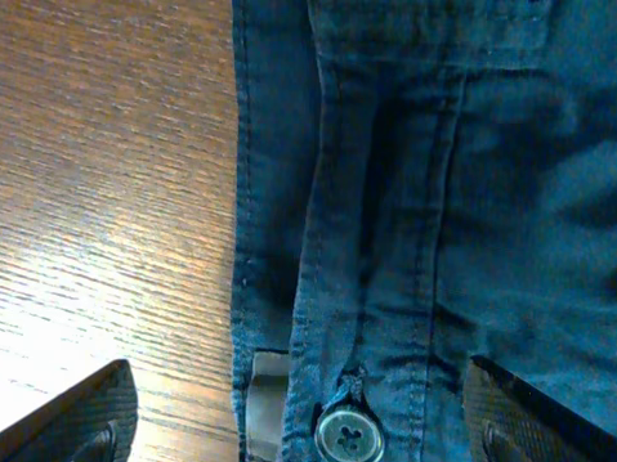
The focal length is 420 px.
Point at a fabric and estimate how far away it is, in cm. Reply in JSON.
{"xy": [474, 200], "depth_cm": 10.3}
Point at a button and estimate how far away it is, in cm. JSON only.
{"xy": [348, 433], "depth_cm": 12.1}
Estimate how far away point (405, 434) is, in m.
0.122
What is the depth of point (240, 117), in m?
0.101
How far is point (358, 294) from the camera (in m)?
0.112
